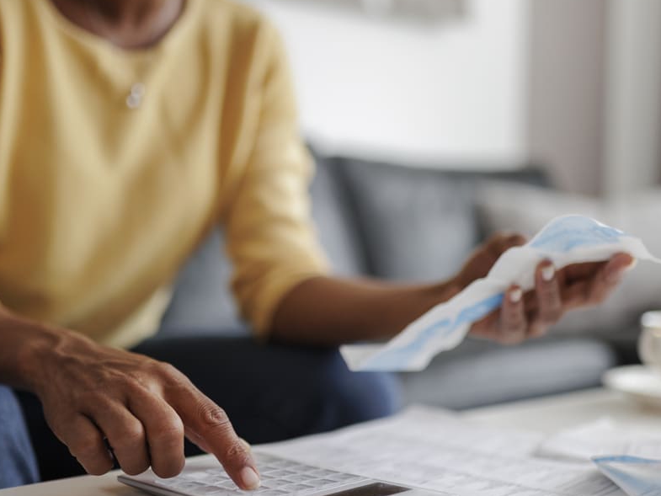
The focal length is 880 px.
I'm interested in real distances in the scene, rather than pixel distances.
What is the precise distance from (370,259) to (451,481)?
1536mm

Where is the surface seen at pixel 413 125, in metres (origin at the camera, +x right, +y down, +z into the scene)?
(0.25, -0.38, 2.74)

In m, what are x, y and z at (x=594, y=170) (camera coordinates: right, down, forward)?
(1.03, -0.30, 3.49)

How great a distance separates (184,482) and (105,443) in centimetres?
6

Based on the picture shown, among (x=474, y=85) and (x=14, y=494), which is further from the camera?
(x=474, y=85)

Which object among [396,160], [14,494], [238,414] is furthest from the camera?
[396,160]

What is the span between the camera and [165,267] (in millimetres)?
1123

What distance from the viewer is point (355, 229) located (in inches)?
84.6

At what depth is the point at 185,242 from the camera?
114 cm

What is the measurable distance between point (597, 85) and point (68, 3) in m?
2.78

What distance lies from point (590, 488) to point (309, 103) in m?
1.87

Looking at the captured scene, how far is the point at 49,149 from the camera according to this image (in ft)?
3.30

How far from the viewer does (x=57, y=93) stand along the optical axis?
3.30 feet

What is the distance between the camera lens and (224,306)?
1667mm

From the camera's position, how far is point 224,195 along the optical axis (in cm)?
121

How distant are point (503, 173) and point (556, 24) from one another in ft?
3.18

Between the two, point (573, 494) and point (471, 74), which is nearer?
point (573, 494)

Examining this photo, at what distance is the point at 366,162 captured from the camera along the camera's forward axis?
2.21 meters

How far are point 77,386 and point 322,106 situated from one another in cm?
189

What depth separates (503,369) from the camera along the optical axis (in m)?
1.66

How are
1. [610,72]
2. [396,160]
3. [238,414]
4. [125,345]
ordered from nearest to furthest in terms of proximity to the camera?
[238,414] → [125,345] → [396,160] → [610,72]

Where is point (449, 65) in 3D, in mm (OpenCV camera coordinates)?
(376, -581, 2827)

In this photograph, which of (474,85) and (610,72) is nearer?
(474,85)
